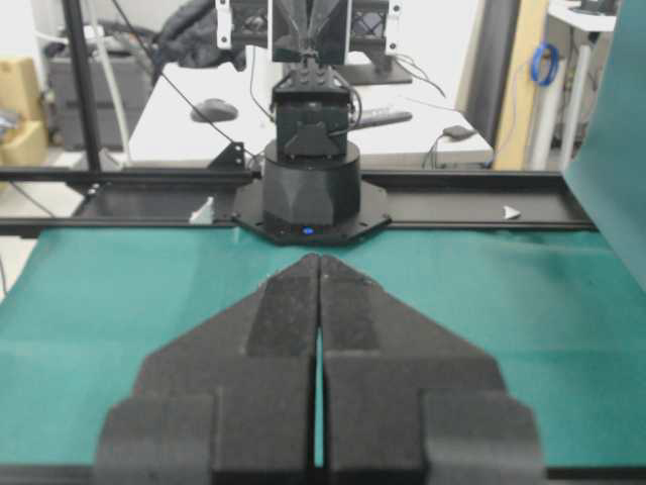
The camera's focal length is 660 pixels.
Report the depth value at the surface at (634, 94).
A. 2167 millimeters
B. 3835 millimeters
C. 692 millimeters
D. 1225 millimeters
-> C. 692 millimeters
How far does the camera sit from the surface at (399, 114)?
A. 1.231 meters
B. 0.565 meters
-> A. 1.231 meters
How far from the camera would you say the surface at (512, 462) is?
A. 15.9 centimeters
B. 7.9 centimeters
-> B. 7.9 centimeters
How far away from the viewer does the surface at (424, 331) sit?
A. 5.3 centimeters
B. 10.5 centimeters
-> B. 10.5 centimeters
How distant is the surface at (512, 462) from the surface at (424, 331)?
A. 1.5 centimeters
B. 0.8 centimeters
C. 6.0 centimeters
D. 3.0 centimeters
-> D. 3.0 centimeters
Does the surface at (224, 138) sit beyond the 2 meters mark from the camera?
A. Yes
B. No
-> B. No
